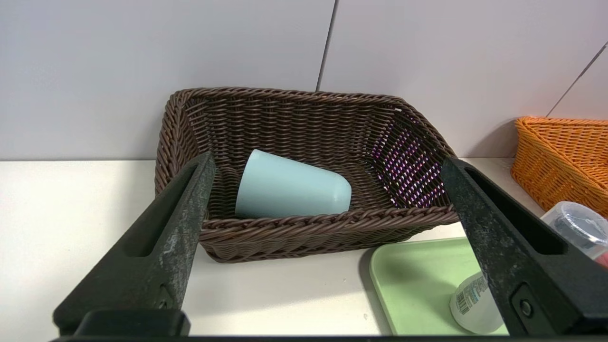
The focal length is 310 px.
(1) Distance of the blue-grey cup at (289,187) from the lens? In mm, please. Tell me briefly.
Solution: 284 millimeters.
(2) How far is the dark basket at (294,228) to the blue-grey cup at (289,187)? In mm, please. Tell me briefly.
Solution: Estimated: 63 millimeters.
(3) What's the z-distance of the surface at (26,102) from the camera? In mm, please. Tell me briefly.
Solution: Somewhere near 314 millimeters.
(4) the dark basket at (294,228) vs the surface at (343,288), which is further away
Answer in a sentence.
Solution: The surface at (343,288) is farther.
(5) Compute the depth of the surface at (136,25) in camera coordinates. In mm, please. Answer in a sentence.
Solution: It's 287 millimeters away.
